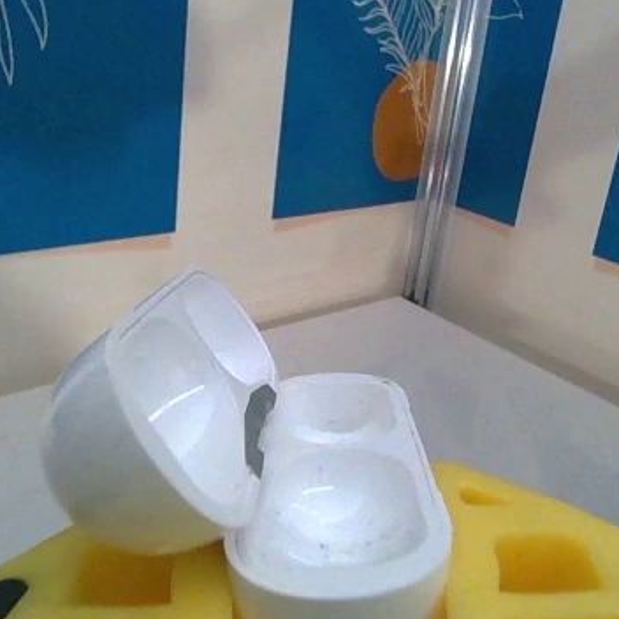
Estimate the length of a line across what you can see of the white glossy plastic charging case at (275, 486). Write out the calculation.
Physical size ≈ 4.0 cm
Edge pixels: (95, 341), (435, 615)
Size in pixels = √((435 - 95)² + (615 - 341)²) = 437 px
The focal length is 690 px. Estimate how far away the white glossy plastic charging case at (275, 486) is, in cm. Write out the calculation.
Depth = focal length · physical size / size in pixels = 690 · 4.0 / 437 = 6.3 cm
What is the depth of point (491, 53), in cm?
89.2
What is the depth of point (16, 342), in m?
0.635
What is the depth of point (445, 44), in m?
0.902
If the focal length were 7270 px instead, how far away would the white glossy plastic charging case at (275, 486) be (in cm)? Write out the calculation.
Depth = focal length · physical size / size in pixels = 7270 · 4.0 / 437 = 66.5 cm
